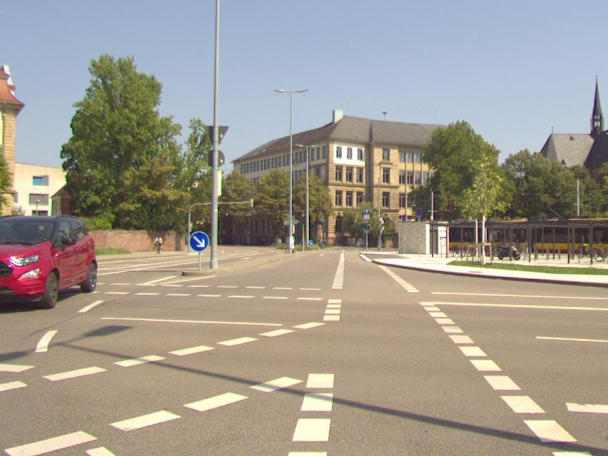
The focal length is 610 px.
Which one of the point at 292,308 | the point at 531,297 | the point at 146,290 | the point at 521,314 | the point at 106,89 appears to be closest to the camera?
the point at 521,314

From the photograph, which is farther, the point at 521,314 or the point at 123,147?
the point at 123,147

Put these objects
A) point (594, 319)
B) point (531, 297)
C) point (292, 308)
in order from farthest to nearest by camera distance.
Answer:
point (531, 297), point (292, 308), point (594, 319)

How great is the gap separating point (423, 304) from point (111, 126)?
2770 inches

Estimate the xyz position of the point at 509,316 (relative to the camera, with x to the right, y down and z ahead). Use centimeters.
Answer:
(354, 148, 1039)

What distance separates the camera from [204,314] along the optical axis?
10.8 metres

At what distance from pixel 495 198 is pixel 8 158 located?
53920 mm

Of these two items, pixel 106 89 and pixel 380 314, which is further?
pixel 106 89

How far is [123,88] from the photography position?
72627 mm

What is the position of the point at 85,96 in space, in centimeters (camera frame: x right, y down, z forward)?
(-2634, -1554, 7592)

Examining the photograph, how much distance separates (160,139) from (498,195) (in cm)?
5389

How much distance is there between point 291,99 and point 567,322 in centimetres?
3931

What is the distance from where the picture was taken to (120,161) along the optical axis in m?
75.0

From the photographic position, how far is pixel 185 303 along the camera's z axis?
40.8 ft

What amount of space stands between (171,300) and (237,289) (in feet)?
8.72

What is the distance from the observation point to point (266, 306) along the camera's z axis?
11742 millimetres

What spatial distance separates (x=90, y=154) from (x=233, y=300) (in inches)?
2622

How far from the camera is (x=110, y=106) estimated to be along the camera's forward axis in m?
72.8

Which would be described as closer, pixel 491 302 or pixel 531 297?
pixel 491 302

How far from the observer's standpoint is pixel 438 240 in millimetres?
52992

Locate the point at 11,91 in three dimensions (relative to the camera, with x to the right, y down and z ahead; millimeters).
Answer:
(-32619, -14971, 70930)

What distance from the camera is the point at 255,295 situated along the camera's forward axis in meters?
13.6

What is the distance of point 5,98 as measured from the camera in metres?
67.9
